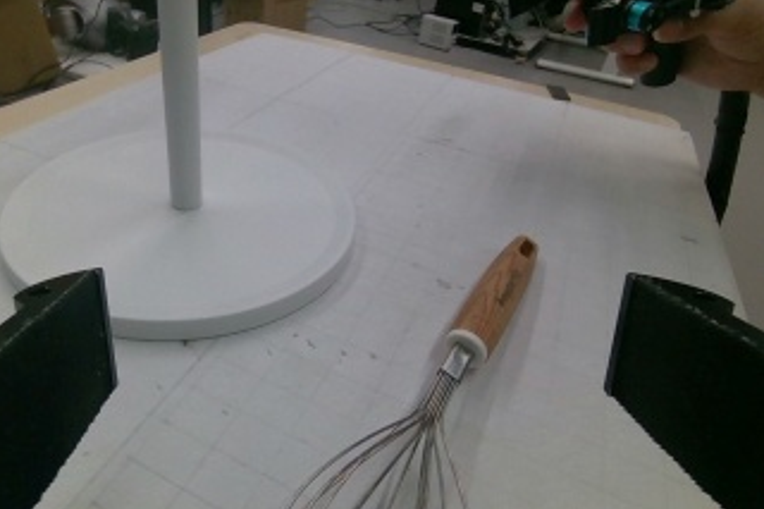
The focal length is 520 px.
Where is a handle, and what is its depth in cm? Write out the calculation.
Pixel: (485, 314)
Edge pixels: (478, 284), (516, 304)
Size in the image = √((516 − 478)² + (304 − 284)²) = 43 px
Actual size ≈ 2.2 cm
Distance = focal length × actual size / size in the image = 520 × 2.2 / 43 = 26.6 cm
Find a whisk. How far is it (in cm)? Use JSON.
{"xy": [387, 507], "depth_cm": 18.8}
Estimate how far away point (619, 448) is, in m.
0.218
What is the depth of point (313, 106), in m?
0.489
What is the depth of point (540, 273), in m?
0.312
